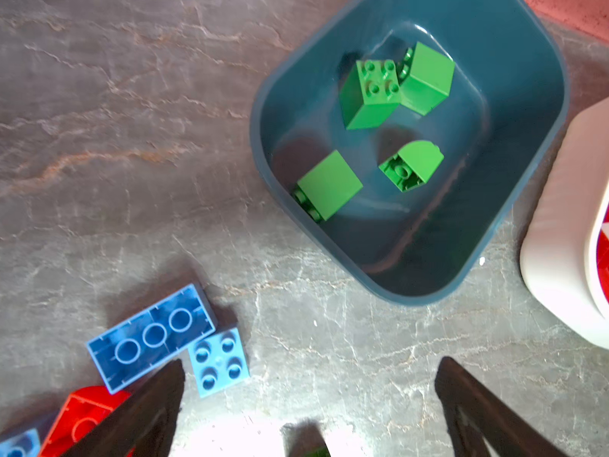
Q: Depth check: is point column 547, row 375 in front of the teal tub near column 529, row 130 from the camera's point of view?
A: No
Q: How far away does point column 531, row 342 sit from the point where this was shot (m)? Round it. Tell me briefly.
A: Looking through the camera, point column 531, row 342 is about 0.24 m away.
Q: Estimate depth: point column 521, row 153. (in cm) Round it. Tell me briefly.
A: The range from the camera to point column 521, row 153 is 19 cm.
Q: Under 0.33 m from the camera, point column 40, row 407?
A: Yes
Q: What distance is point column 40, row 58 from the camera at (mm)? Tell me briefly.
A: From the viewpoint of this photo, point column 40, row 58 is 182 mm away.
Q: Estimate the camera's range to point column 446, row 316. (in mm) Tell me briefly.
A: The range from the camera to point column 446, row 316 is 227 mm.
